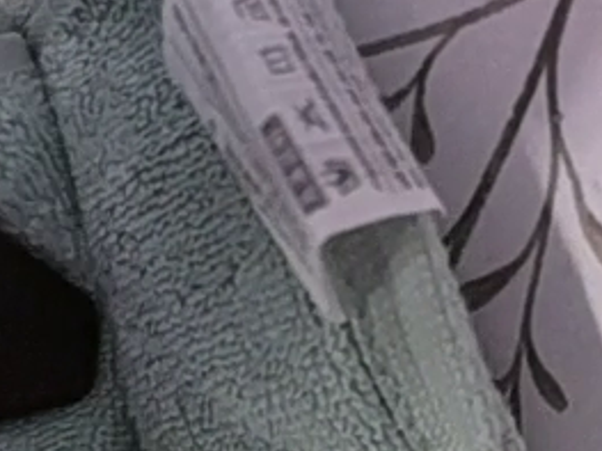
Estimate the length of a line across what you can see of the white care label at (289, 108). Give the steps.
True size ≈ 1.8 cm
Endpoints: (222, 151), (361, 63)
Size in the image = √((361 − 222)² + (151 − 63)²) = 165 px
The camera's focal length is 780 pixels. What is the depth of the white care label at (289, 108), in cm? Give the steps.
Depth = focal length × true size / size in the image = 780 × 1.8 / 165 = 8.5 cm
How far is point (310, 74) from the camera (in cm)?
7.9
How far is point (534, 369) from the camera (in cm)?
8.0
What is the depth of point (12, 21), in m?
0.107
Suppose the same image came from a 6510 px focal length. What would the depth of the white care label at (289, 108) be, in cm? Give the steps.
Depth = focal length × true size / size in the image = 6510 × 1.8 / 165 = 71.0 cm
